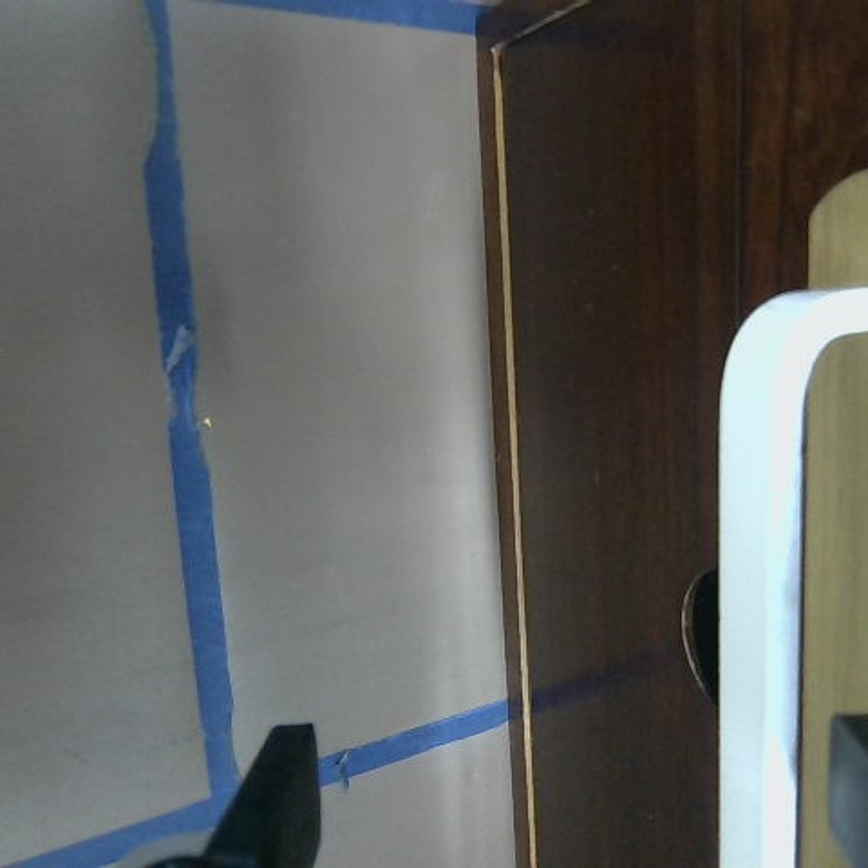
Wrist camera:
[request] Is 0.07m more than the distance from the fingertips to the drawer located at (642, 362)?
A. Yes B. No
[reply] B
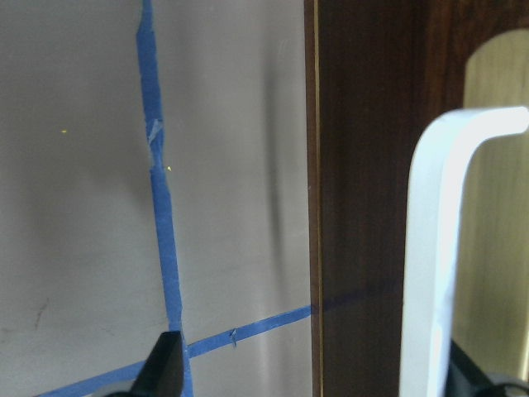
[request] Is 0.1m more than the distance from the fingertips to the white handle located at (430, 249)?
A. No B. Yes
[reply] B
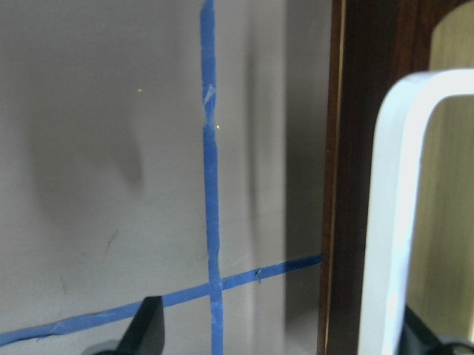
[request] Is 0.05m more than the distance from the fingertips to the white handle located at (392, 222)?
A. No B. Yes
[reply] A
